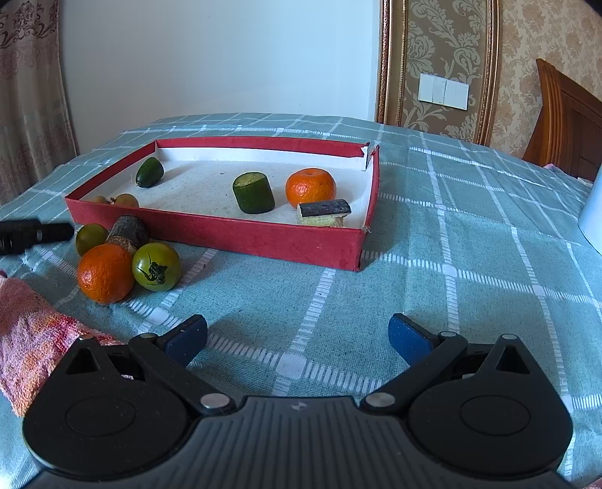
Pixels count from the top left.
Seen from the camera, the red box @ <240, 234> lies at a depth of 19 centimetres.
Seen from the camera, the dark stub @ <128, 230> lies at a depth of 18 centimetres.
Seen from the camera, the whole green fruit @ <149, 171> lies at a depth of 29 centimetres.
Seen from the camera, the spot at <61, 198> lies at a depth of 31 centimetres.
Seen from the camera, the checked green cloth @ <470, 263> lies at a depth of 20 centimetres.
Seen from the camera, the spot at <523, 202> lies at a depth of 29 centimetres.
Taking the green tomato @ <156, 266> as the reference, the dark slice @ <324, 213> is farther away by 3 centimetres.
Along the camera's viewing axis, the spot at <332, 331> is 15 centimetres out.
